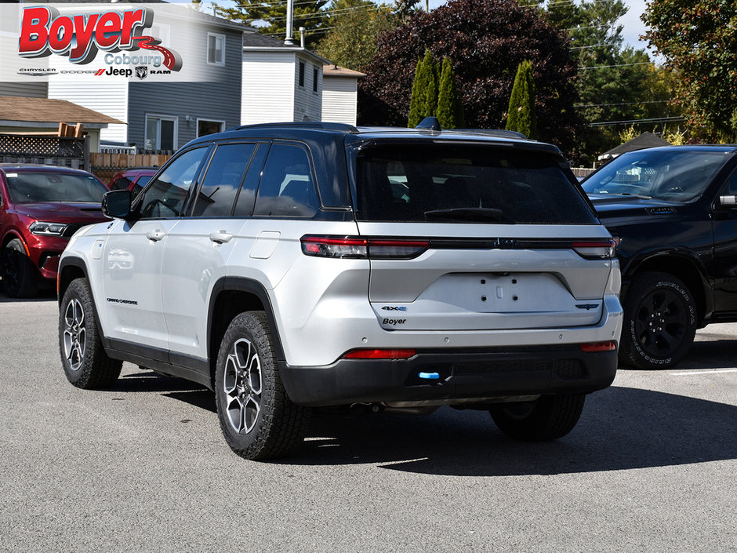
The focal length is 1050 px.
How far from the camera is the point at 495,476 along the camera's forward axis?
18.3ft

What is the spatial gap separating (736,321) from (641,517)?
5.19 meters

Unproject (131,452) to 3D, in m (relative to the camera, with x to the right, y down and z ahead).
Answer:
(-1.33, 0.99, 5.90)

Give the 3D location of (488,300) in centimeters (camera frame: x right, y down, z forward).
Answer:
(61, 12, 533)

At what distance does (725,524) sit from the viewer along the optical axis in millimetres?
4812

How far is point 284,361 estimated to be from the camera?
5309mm

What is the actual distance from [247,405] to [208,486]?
648mm

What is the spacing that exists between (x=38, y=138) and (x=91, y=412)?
55.8ft

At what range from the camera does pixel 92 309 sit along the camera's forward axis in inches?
301

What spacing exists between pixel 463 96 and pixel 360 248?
51.5 metres

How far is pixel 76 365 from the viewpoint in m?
7.86

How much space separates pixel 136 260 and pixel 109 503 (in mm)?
2456

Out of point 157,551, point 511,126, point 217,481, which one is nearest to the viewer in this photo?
point 157,551

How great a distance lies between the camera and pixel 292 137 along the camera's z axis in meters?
5.84

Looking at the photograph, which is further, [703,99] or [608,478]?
[703,99]

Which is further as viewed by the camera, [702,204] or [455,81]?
[455,81]

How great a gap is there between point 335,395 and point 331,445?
115 centimetres

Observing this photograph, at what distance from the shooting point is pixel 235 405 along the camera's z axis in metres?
5.86

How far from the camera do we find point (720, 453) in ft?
20.6

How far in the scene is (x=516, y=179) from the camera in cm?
564

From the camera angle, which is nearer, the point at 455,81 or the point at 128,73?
the point at 128,73

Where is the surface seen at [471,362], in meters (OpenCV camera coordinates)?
(0.51, 0.43, 5.25)

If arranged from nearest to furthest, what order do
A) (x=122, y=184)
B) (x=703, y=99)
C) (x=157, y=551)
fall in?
(x=157, y=551)
(x=122, y=184)
(x=703, y=99)
